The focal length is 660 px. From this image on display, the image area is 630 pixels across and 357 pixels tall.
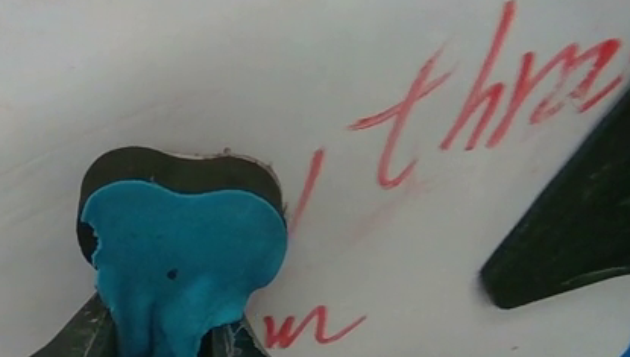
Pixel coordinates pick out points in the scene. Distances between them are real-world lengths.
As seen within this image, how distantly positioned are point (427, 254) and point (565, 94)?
46 millimetres

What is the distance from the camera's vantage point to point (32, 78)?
0.364 feet

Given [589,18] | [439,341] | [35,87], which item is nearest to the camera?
[35,87]

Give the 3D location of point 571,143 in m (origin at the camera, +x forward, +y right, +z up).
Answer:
(0.154, 0.054, 0.007)

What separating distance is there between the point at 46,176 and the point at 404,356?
11.3 cm

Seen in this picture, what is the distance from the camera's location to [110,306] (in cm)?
11.4

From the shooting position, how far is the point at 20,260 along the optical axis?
133mm

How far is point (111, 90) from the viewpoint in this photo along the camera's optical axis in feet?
0.383

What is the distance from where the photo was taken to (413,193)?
0.151 meters

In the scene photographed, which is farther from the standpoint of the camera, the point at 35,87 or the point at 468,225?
the point at 468,225

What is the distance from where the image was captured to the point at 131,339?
11.7 cm

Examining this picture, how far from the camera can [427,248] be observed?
0.536 feet

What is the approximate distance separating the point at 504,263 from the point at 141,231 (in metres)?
0.095

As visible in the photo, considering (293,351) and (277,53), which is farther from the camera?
(293,351)

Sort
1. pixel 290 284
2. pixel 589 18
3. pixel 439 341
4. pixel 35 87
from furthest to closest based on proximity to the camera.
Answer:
pixel 439 341 > pixel 290 284 > pixel 589 18 > pixel 35 87

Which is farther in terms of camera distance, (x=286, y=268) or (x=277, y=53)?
(x=286, y=268)

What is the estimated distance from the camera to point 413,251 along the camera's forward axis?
0.163 metres

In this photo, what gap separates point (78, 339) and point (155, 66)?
50mm

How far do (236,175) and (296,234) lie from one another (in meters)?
0.035

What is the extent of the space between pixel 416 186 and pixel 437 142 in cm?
1.1

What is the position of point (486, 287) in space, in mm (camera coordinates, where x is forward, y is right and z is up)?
(175, 42, -28)

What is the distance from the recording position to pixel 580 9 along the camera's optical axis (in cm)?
13.4

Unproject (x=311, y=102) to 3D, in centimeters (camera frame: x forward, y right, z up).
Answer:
(13.0, -0.1, 1.4)
